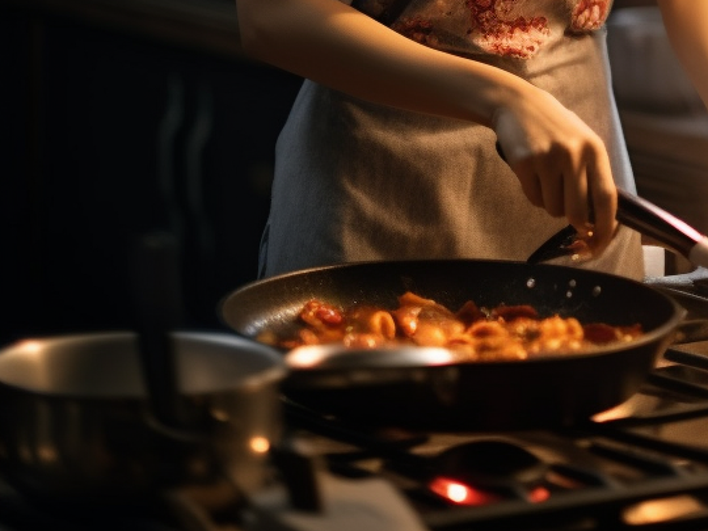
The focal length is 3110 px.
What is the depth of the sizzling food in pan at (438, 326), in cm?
232.4
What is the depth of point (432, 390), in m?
2.21
